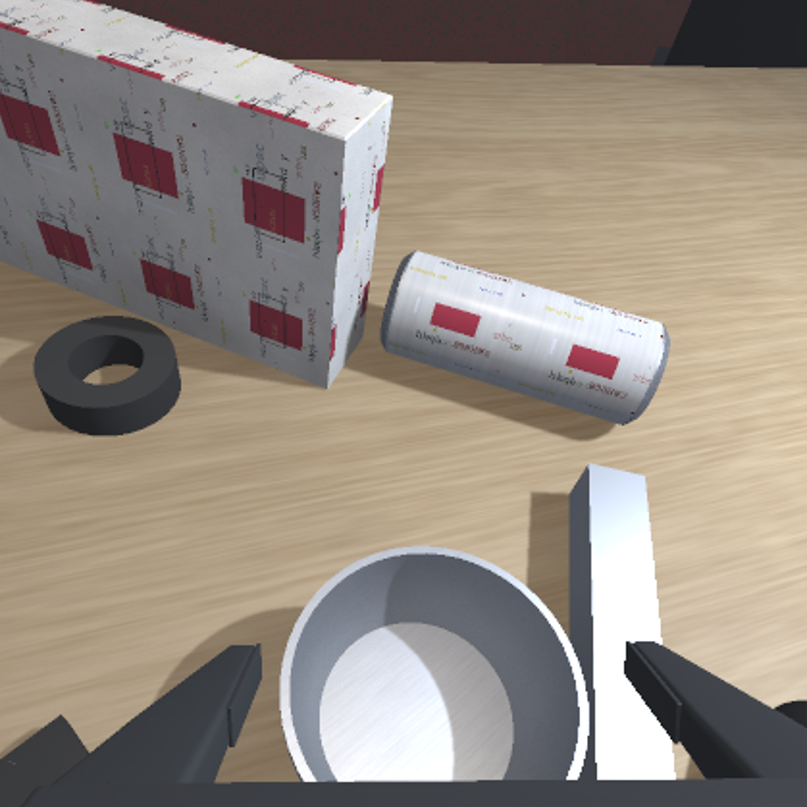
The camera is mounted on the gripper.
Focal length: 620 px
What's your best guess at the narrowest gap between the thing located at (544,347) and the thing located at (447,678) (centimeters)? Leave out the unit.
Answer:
11.5
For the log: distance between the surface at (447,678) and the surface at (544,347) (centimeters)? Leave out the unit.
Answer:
15.5
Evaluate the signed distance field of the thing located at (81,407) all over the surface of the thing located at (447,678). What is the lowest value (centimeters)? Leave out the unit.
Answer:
12.7
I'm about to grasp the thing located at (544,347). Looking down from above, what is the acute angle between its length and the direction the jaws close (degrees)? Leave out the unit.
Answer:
17
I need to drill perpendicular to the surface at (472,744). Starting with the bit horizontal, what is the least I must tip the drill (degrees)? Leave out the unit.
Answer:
90
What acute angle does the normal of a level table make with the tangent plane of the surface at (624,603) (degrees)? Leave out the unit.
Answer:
90
